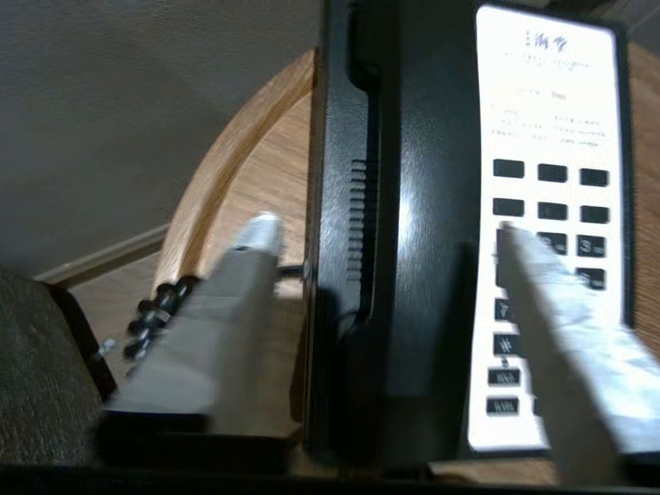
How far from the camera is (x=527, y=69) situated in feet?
0.684

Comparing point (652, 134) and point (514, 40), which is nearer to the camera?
point (514, 40)

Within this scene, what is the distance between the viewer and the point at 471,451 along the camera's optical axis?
0.605 ft

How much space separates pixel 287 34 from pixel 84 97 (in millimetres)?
172

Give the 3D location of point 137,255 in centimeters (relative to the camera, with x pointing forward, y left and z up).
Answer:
(77.0, 32.3, -1.4)

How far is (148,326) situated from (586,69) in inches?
9.51

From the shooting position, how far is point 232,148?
230 millimetres

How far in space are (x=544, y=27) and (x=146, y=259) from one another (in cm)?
71.5

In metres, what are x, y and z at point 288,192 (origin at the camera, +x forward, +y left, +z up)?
(0.232, 0.021, 0.029)

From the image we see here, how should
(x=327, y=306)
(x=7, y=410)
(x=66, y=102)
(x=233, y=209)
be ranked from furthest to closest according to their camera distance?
1. (x=7, y=410)
2. (x=66, y=102)
3. (x=233, y=209)
4. (x=327, y=306)

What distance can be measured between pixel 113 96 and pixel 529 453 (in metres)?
0.367

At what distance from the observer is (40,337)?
569mm

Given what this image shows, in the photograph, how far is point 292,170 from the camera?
23.4 cm

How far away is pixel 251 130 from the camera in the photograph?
0.232 m

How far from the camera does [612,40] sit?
221 millimetres

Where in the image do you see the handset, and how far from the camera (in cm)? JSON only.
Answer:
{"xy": [335, 206], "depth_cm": 18.8}

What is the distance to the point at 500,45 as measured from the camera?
205 millimetres

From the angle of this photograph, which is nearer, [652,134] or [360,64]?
[360,64]
